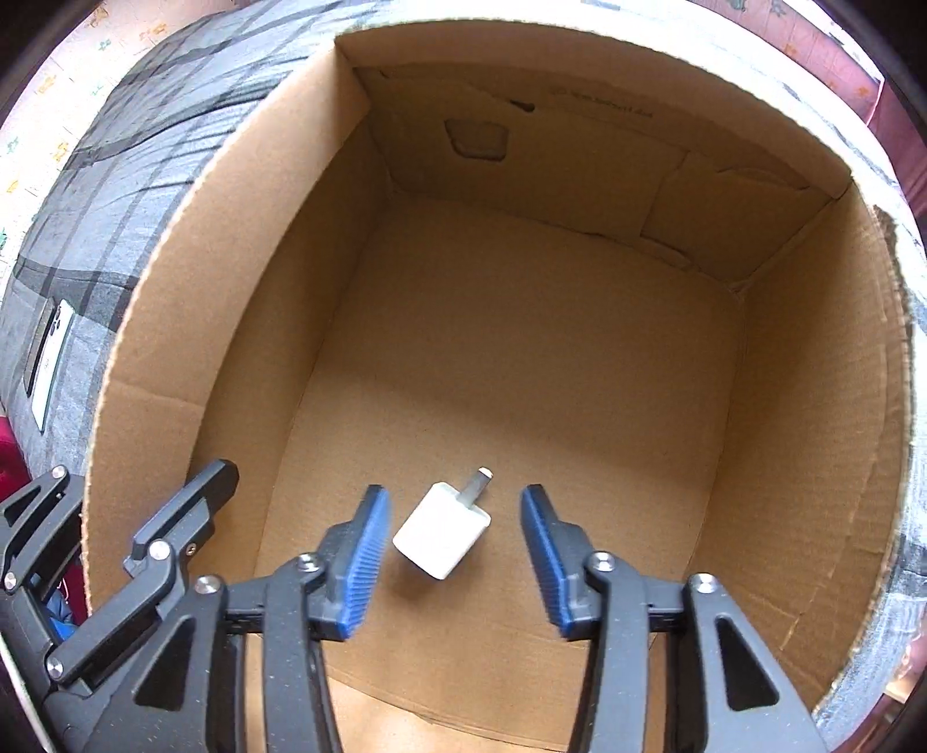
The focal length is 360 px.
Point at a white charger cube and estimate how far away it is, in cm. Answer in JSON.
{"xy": [445, 524], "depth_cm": 12.8}
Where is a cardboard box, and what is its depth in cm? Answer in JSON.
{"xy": [561, 260], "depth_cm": 16.6}
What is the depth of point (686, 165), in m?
0.098
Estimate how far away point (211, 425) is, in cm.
11.1
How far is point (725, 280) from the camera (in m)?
0.148
